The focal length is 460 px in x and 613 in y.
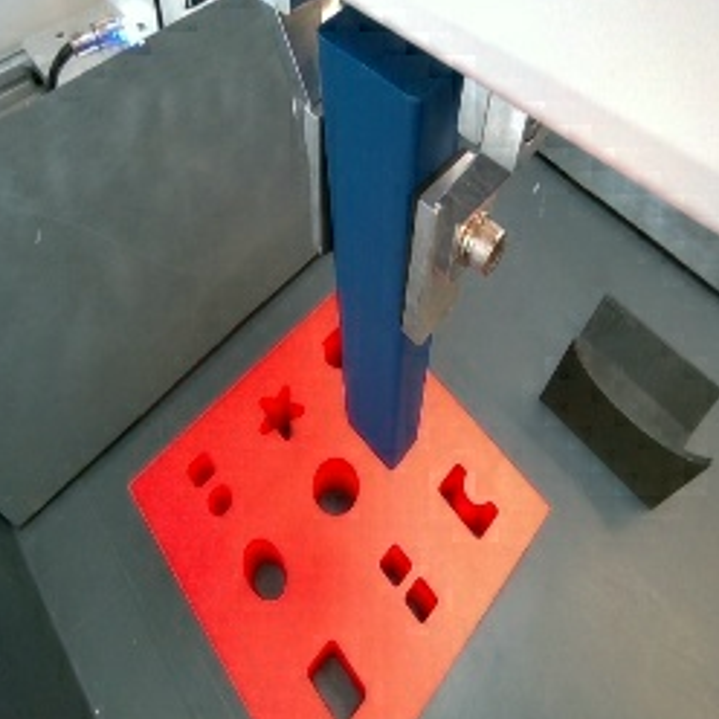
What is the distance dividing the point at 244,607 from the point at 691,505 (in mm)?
384

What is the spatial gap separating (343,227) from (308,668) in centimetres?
24.0

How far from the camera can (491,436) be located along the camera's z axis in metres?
0.422

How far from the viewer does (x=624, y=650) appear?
0.351 meters

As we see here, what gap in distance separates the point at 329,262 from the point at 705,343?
1.321 ft

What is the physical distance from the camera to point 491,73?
0.075 metres

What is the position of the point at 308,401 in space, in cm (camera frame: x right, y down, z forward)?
(-4.2, 2.6, 37.2)

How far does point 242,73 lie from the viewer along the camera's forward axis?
0.428 metres

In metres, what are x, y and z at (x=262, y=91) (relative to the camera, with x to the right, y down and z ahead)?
(-0.095, -0.197, 0.441)

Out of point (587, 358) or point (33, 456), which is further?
point (587, 358)

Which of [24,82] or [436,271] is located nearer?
[436,271]

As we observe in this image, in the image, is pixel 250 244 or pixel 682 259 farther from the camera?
pixel 682 259

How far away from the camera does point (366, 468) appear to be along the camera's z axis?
0.351 m

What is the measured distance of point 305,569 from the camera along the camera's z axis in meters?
0.318

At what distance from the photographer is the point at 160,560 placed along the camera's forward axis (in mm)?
363

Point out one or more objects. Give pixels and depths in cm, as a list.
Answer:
- tall blue rectangular bar (384, 233): 13.0 cm

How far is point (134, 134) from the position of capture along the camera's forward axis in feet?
1.262

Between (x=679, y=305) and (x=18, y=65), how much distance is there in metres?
0.882
